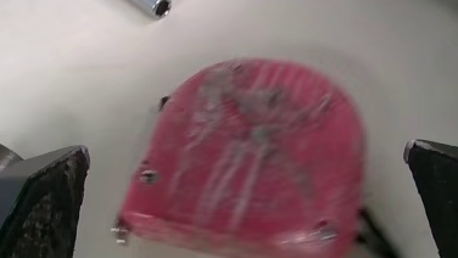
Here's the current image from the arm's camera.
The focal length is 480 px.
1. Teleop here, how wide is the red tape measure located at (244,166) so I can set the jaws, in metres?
It's about 0.049 metres across.
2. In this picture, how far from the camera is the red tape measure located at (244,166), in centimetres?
Its depth is about 10.9 centimetres.
